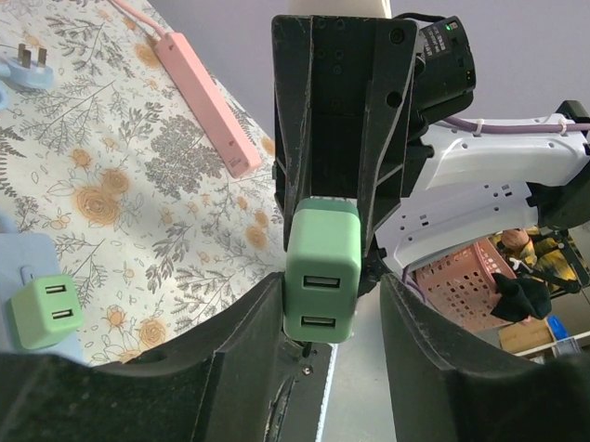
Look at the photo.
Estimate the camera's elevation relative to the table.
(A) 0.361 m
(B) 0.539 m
A
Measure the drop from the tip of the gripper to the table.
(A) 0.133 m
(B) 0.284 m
B
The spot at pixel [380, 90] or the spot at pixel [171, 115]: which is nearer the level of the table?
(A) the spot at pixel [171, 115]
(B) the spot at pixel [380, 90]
A
